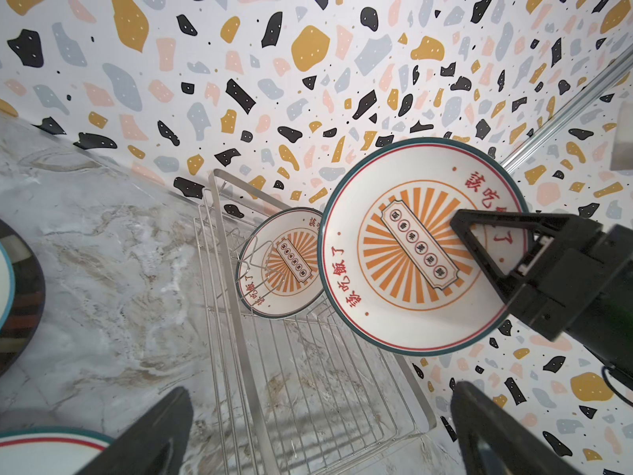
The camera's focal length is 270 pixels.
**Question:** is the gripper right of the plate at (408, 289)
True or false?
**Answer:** false

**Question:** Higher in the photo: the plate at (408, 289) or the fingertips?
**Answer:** the plate at (408, 289)

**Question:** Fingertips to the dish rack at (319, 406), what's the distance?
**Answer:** about 347 mm

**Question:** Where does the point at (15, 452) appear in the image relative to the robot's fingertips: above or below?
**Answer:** below

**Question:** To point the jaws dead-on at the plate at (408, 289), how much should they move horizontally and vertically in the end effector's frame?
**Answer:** 78 mm to the right, then 50 mm down

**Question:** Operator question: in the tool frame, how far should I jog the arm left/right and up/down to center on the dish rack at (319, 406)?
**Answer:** 3 mm to the left, then 289 mm down

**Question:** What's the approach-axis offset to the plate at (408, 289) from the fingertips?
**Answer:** about 133 mm

